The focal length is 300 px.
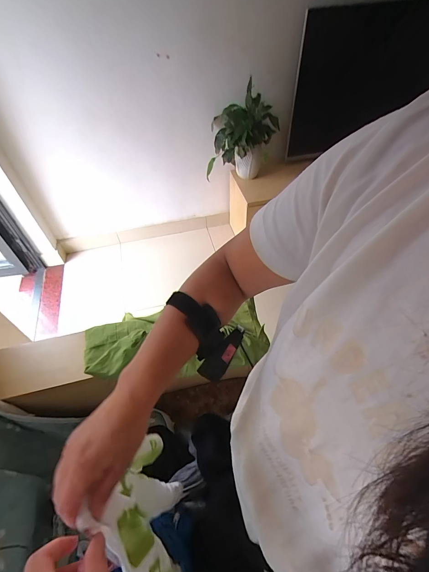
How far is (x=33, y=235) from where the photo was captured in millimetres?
1545

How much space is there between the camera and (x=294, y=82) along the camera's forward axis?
1319mm

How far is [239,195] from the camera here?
1.58 meters

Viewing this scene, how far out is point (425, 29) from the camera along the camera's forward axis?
144.7 cm

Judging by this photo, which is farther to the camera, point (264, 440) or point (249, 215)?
point (249, 215)

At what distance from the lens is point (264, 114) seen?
128.6 centimetres

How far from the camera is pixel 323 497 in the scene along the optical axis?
0.21 meters

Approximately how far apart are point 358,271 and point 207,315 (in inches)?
7.37

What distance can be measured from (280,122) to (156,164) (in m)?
0.61

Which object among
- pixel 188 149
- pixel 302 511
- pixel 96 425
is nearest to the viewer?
pixel 302 511

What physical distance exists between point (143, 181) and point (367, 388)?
1497 mm

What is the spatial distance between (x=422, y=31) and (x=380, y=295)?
198.0 centimetres

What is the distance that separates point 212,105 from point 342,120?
0.75 metres

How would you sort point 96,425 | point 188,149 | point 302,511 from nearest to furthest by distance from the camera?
point 302,511 < point 96,425 < point 188,149

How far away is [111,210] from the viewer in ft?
5.36

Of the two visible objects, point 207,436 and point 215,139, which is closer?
point 207,436

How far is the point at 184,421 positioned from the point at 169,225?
1.22 meters

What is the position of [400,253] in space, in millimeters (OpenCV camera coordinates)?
(118, -21, 186)

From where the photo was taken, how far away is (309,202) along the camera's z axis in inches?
10.04

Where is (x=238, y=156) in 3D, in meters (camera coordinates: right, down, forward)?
(0.111, -0.598, 1.399)

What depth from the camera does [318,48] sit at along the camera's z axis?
134.2 cm

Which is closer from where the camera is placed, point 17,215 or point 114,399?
point 114,399

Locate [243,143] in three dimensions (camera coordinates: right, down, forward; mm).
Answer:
(132, -639, 1352)
